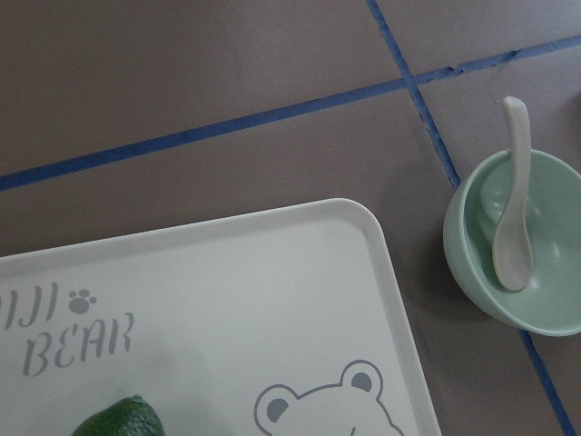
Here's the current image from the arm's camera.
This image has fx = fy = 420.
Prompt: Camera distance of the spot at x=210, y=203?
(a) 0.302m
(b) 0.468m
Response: (a) 0.302m

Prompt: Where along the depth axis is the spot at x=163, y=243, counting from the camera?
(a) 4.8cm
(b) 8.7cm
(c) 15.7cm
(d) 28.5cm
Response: (d) 28.5cm

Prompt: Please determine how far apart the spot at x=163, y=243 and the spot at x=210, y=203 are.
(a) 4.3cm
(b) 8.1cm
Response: (a) 4.3cm

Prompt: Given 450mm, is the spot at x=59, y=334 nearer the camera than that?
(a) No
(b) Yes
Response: (b) Yes

